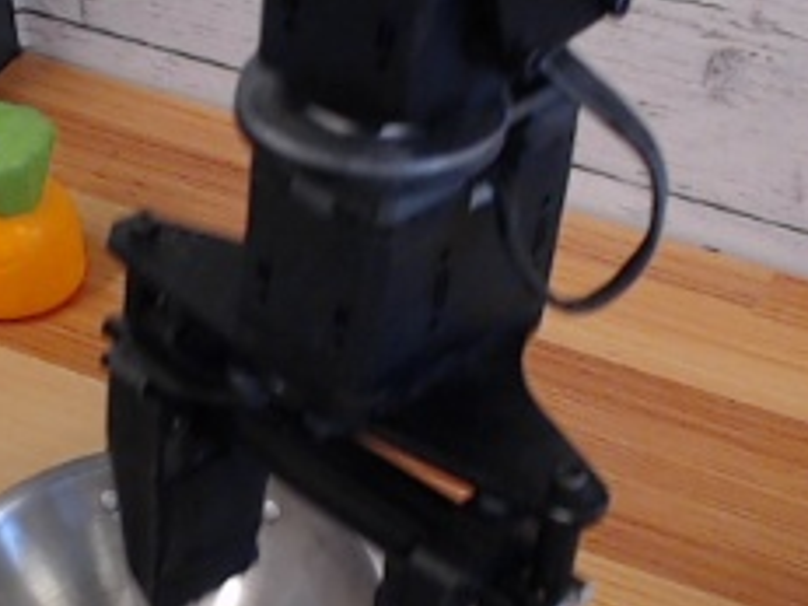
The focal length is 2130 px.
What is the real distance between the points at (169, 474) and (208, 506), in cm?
1.6
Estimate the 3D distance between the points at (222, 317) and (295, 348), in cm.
2.0
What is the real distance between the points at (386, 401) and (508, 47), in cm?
6.1
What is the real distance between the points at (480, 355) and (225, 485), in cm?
6.2
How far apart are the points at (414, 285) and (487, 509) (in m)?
0.036
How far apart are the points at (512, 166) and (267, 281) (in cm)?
4.1
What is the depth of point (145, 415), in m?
0.356
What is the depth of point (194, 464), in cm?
37.5
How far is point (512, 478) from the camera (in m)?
0.314
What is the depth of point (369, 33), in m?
0.291
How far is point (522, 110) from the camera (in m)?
0.315
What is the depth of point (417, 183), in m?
0.298
